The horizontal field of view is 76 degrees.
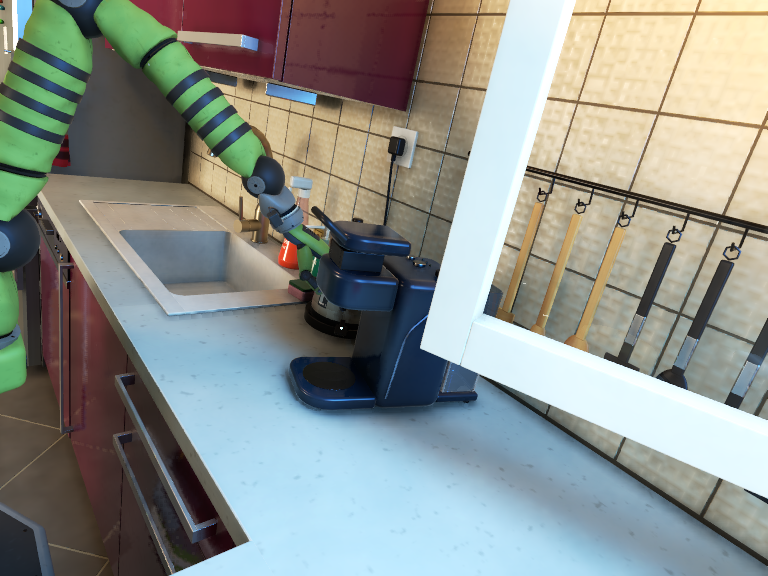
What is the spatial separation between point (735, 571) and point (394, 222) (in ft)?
2.88

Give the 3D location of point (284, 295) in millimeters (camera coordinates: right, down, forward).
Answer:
(-241, 18, 1188)

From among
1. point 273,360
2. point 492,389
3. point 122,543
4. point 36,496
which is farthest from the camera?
point 36,496

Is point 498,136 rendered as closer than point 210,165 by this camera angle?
Yes

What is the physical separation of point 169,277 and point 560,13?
54.21 inches

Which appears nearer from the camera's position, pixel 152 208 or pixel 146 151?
pixel 152 208

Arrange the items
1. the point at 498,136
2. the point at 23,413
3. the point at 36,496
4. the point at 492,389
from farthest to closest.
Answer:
the point at 23,413, the point at 36,496, the point at 492,389, the point at 498,136

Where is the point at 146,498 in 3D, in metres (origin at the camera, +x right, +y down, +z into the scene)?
(-0.461, 0.409, 0.953)

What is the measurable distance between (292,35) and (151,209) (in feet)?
3.28

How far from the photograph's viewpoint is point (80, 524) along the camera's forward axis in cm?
151.6

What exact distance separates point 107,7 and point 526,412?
3.158 feet

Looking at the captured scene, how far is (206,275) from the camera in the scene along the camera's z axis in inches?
63.40

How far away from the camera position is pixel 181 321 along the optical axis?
3.191 ft

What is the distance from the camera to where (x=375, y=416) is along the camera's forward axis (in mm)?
806

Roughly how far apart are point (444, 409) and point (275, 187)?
0.50 meters

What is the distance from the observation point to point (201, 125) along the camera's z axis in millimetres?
820

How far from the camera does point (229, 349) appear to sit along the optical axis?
91.0 cm

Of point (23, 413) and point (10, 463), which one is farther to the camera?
point (23, 413)

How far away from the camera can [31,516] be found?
4.942ft

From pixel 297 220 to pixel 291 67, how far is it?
0.954 feet

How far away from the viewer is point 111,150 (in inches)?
78.83

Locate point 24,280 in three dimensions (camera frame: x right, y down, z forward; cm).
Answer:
(-145.6, -3.0, 198.8)

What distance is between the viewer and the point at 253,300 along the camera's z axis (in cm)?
112.2
